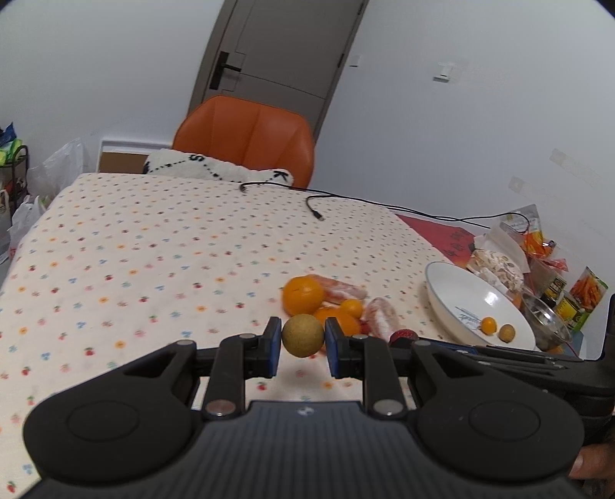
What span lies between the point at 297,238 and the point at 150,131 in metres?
1.45

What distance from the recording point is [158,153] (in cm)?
75.8

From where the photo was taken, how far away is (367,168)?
56.99 inches

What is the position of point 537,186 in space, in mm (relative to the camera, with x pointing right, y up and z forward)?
(796, 240, 717)

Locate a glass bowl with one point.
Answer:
(546, 319)

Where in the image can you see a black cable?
[346, 197]

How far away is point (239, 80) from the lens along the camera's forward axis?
139.8cm

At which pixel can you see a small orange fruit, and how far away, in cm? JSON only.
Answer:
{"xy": [489, 325], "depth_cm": 33.0}

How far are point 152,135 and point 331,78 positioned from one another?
1.18 m

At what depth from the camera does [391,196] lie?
1315mm

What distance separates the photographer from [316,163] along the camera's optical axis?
1841mm

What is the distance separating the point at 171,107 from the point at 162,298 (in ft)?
5.04

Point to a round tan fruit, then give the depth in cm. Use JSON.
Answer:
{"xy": [303, 336], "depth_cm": 14.1}

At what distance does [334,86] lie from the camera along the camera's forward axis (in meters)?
1.66

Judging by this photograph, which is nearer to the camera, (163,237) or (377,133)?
(163,237)

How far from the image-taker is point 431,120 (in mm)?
1091

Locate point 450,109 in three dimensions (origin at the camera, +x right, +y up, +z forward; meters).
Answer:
(0.625, 0.633, 1.000)

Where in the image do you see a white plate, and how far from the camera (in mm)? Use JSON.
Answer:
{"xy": [454, 292], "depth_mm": 403}

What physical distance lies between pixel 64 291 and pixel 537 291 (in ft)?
2.85

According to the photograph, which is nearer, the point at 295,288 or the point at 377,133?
the point at 295,288

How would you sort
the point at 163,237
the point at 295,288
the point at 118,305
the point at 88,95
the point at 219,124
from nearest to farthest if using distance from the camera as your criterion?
the point at 118,305, the point at 295,288, the point at 163,237, the point at 219,124, the point at 88,95

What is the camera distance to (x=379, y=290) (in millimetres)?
360

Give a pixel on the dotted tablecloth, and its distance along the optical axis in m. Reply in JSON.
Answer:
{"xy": [154, 250], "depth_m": 0.277}
